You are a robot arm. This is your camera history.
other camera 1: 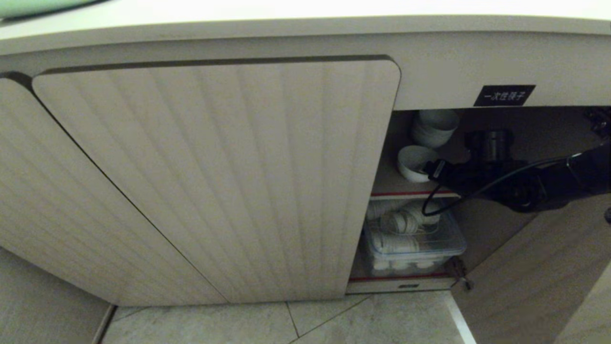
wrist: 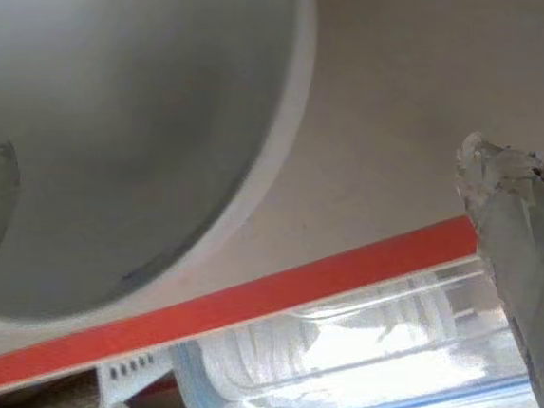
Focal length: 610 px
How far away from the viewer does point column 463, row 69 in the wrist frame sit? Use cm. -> around 15.8 centimetres
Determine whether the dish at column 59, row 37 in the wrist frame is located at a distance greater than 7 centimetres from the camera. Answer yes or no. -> yes
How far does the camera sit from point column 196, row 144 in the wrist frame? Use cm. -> around 14.8 centimetres
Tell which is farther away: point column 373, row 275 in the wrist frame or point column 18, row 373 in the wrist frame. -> point column 18, row 373 in the wrist frame
